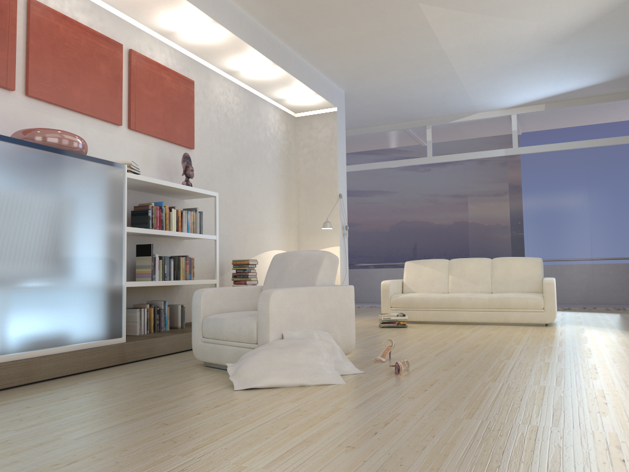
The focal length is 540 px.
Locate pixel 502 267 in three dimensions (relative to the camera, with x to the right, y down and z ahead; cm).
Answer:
(252, 42, 732)

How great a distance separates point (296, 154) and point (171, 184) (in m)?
3.76

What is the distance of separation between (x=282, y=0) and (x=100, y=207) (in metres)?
3.14

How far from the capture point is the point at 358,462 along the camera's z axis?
6.30 feet

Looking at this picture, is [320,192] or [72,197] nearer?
[72,197]

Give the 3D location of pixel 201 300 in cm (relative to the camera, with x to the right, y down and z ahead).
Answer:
(-85, 48, 407)

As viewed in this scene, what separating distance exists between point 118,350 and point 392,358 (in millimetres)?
2095

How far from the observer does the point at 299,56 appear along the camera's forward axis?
727cm

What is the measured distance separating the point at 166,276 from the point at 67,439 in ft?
9.60

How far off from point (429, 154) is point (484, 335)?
5.35 meters

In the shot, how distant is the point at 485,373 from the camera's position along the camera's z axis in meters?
3.56

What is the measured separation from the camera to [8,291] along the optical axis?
3363 mm

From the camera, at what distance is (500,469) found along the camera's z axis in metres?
1.82

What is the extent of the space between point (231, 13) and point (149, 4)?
3.11 feet

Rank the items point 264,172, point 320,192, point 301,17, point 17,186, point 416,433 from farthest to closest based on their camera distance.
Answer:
point 320,192 → point 264,172 → point 301,17 → point 17,186 → point 416,433

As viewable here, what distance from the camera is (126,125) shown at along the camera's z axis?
5288mm

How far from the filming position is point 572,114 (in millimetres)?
9938

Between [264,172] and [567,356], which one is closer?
[567,356]

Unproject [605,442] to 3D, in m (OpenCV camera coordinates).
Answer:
(1.12, 0.79, 2.10)

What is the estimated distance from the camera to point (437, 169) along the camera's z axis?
1592 centimetres

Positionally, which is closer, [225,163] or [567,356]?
[567,356]

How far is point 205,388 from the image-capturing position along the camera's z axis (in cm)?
323

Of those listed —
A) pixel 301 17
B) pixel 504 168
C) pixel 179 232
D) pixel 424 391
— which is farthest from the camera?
pixel 504 168
